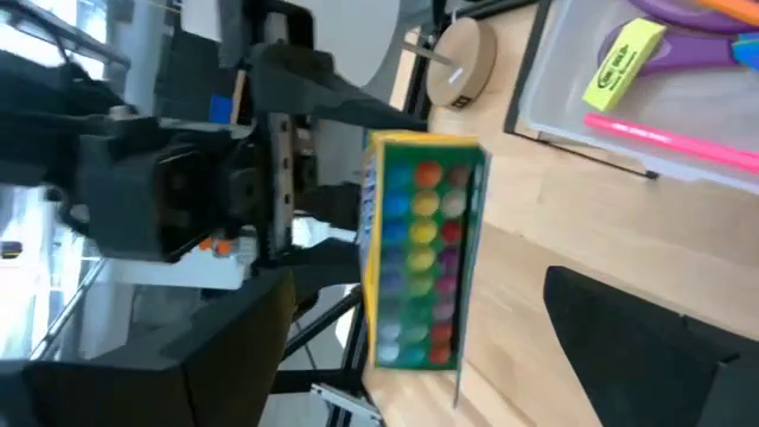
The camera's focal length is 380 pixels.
Q: How far in front of the end effector tip, along its axis, is the pink pen at pixel (724,154), in centimetres? Write numbers in words.
A: eight centimetres
Q: Which horizontal and vertical shift centers the end effector on the pink pen at pixel (724,154), in centimetres? Write numbers in words.
A: right: fifteen centimetres and up: two centimetres
Q: Quick one: lateral offset from the jaws to the yellow eraser at pixel (633,46), in centimetres? Write numbers in words.
A: right: thirteen centimetres
Q: Exercise: find the lateral displacement from the fingertips to the scissors at pixel (689,49). In centimetres, please. Write numbers in words.
A: right: fifteen centimetres
Q: From the hand camera, give the scissors at pixel (689,49)'s vertical offset from the gripper centerline. In centimetres, please. Write numbers in words.
A: up: seven centimetres
Q: At what distance from the camera does the scissors at pixel (689,49) appear, in centimetres? Write numbers in words.
A: nineteen centimetres
